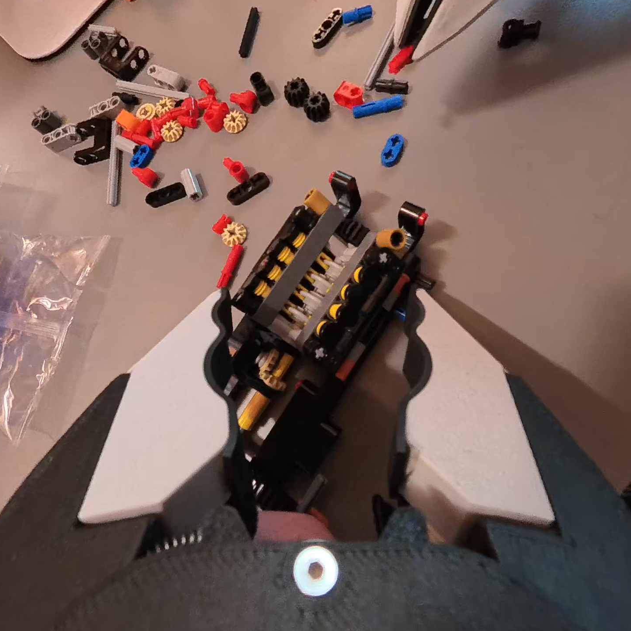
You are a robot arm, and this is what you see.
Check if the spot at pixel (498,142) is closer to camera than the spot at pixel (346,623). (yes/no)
no
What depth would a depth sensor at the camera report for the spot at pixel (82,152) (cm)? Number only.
21.1
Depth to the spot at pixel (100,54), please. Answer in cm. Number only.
23.3
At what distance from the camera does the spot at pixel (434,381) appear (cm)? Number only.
8.6
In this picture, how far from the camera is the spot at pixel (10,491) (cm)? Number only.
17.8
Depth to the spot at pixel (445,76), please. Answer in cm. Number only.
17.5
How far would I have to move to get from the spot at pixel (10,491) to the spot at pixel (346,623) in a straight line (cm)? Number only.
21.5
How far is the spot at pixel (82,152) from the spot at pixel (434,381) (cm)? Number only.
23.5
